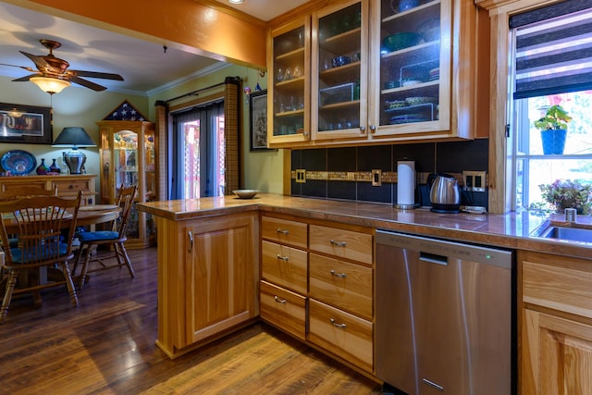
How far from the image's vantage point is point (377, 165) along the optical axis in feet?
7.42

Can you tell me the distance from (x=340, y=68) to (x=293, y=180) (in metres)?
1.02

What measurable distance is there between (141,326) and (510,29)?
292 cm

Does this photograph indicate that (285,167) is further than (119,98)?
No

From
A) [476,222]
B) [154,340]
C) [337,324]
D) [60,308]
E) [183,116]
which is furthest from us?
[183,116]

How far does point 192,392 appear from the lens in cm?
164

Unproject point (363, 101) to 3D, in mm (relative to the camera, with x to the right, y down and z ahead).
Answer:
(412, -583, 2002)

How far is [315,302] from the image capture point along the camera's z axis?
75.6 inches

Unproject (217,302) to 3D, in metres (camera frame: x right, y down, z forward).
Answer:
(-0.49, 0.66, 2.06)

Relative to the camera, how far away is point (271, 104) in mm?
2633

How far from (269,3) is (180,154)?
9.33 feet

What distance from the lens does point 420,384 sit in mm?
1494

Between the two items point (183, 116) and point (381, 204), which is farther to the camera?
point (183, 116)

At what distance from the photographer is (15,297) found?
9.28ft

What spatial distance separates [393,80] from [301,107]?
0.78 metres

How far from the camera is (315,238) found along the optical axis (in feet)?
6.21

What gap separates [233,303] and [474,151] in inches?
68.1

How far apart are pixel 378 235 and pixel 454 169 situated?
71 cm

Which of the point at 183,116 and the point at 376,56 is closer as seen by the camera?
the point at 376,56

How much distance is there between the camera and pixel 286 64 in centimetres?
259

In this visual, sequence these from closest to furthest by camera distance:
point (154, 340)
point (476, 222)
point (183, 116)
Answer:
point (476, 222) < point (154, 340) < point (183, 116)

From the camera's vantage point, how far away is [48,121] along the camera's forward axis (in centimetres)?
429

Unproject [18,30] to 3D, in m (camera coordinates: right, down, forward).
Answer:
(-2.36, -1.43, 2.82)
